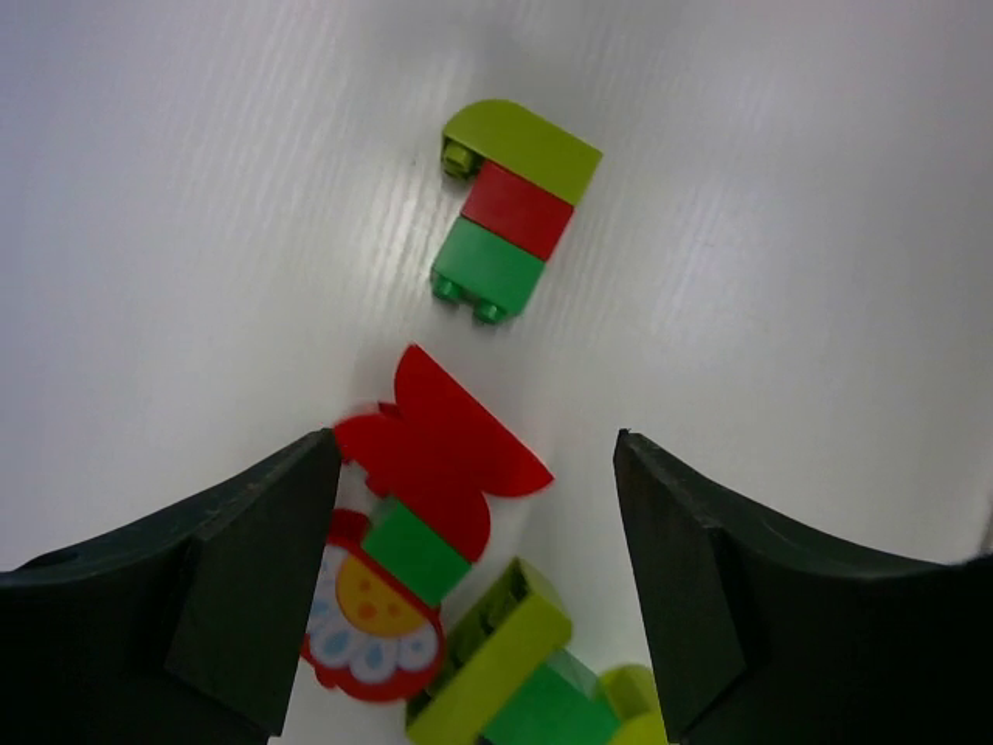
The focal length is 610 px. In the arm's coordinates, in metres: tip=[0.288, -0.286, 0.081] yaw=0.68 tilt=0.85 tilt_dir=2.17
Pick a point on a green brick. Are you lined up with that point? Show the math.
Green brick: at (408, 550)
Spot straight below the gripper: (468, 429)
Offset right in the image ~ -0.019 m
Offset up in the image ~ -0.038 m
Image right, in the arm's axes = (cos(yaw), sin(yaw)) = (cos(0.68), sin(0.68)) = (0.778, 0.629)
Image up, in the arm's axes = (-sin(yaw), cos(yaw)) = (-0.629, 0.778)
Move = offset right * image right + offset up * image up = -0.019 * (0.778, 0.629) + (-0.038) * (-0.629, 0.778) = (0.009, -0.042) m
Goal = tip + move = (0.288, -0.286) + (0.009, -0.042) = (0.297, -0.328) m
Distance to move = sqrt(0.009**2 + (-0.042)**2) = 0.043 m
Lined up (within 0.02 m)? 0.043 >= 0.02, so no
